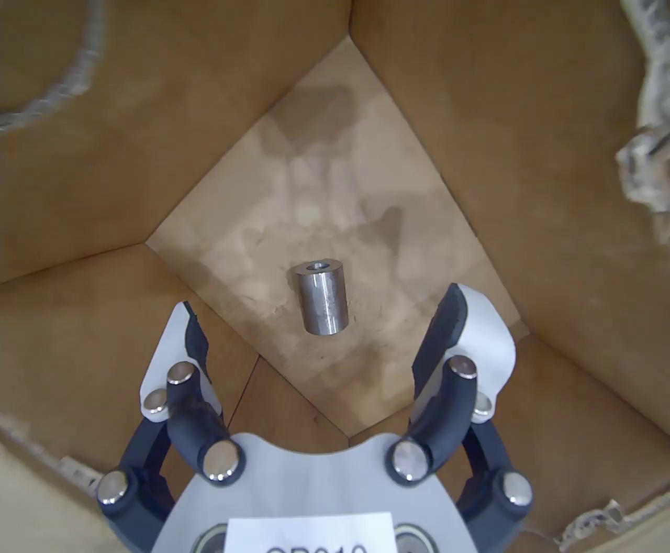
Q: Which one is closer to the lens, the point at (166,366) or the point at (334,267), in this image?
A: Looks like the point at (166,366).
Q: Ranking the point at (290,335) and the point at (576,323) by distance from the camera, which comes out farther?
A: The point at (290,335), it's more distant.
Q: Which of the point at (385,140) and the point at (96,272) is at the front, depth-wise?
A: Closer: the point at (96,272)
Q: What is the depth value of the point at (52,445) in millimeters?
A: Maybe 95 mm.
